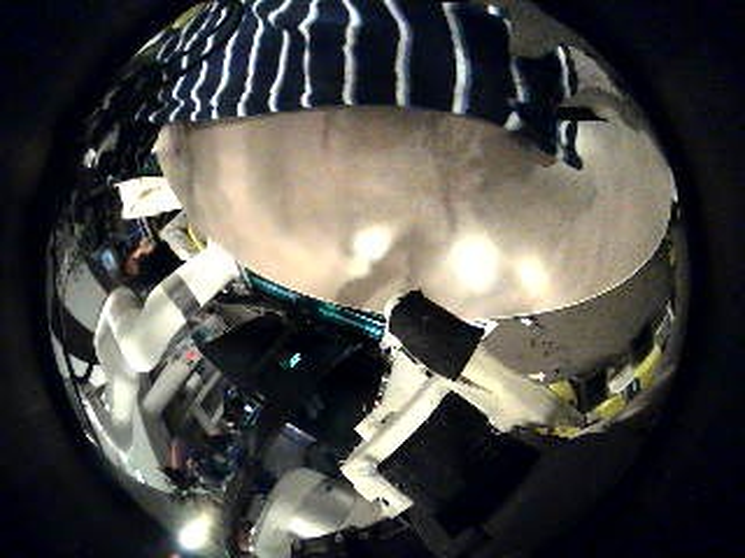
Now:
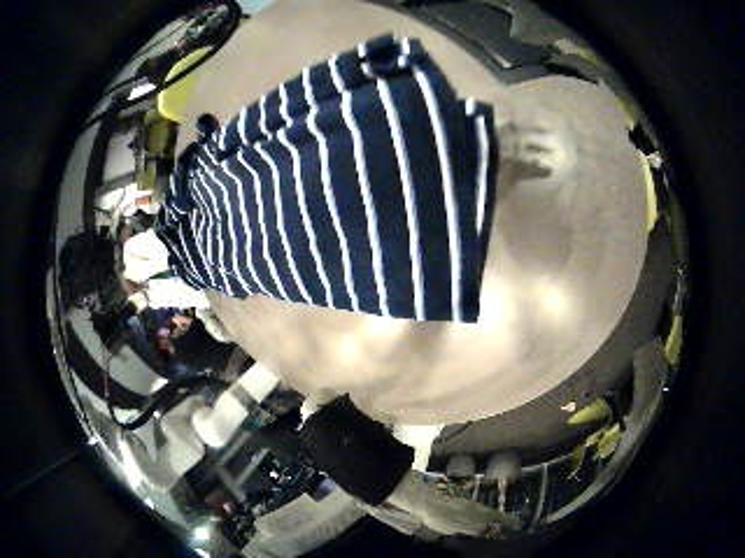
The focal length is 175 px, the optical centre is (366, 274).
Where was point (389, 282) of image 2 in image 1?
moved
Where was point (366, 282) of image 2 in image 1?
moved
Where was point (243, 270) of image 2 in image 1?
moved
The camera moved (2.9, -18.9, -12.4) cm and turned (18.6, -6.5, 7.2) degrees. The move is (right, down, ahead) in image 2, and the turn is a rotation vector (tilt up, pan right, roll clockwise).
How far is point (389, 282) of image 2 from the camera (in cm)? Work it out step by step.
Match in image 1: it moved, so can't triangulate
Depth: about 13.3 cm
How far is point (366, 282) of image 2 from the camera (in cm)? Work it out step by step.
Match in image 1: it moved, so can't triangulate
Depth: about 14.1 cm
